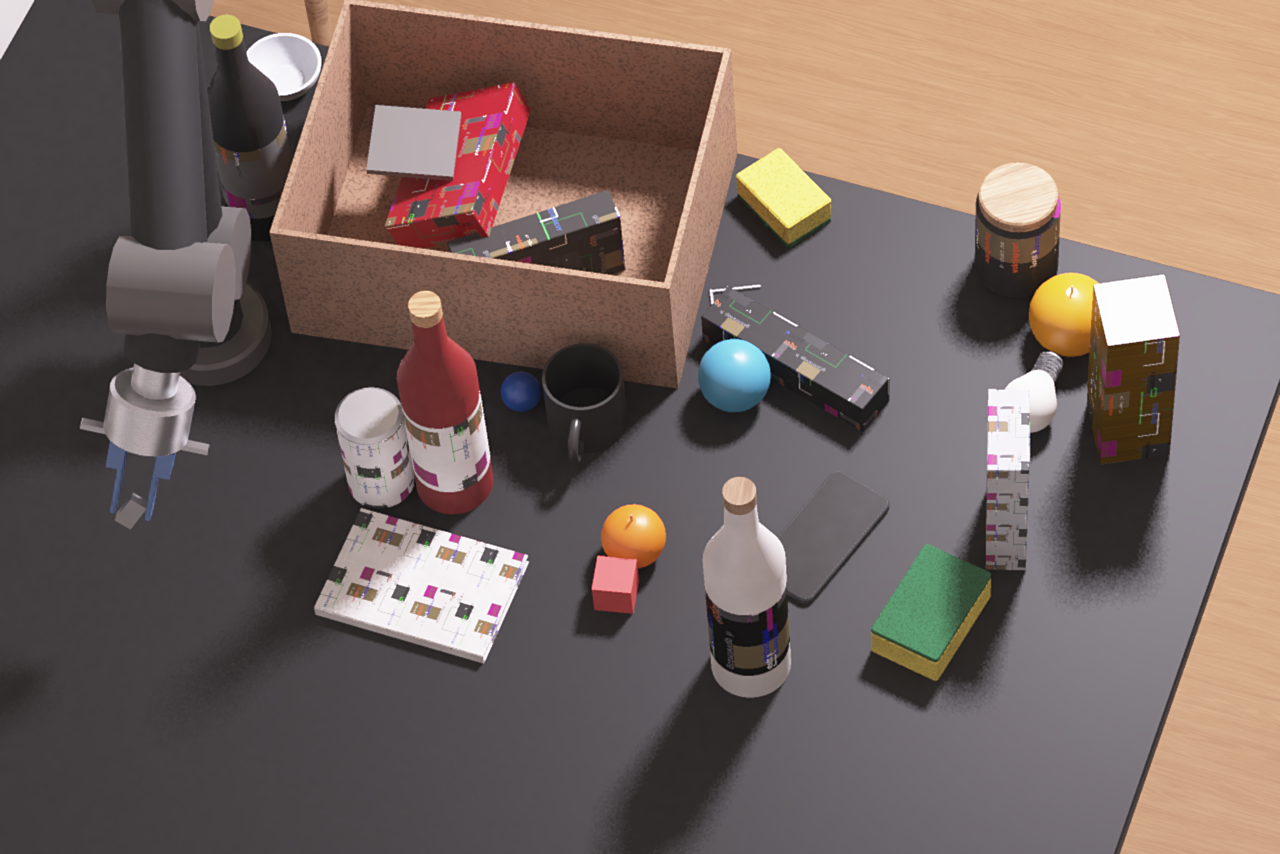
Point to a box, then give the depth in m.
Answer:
(475, 171), 4.223 m

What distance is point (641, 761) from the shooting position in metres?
3.972

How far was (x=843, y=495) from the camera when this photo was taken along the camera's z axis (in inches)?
162.01

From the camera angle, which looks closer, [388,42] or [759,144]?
[388,42]

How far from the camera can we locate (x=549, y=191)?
4350 mm

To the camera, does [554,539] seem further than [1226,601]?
No

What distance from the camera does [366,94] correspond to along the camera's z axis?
14.469ft

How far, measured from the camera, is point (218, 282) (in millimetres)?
3831

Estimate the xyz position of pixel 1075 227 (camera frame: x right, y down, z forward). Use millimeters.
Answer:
(544, -249, 5274)

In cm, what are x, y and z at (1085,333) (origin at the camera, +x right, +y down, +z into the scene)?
(43.8, -9.2, 414.8)

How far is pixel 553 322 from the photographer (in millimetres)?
4157

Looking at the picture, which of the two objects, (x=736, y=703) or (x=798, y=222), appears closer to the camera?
(x=736, y=703)

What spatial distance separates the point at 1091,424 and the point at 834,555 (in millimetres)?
295

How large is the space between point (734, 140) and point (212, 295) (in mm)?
734

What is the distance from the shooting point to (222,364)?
165.91 inches

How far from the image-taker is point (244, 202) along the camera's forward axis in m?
4.286

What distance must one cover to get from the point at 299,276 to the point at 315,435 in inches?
6.26

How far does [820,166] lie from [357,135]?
1.084m

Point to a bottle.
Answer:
[746, 598]
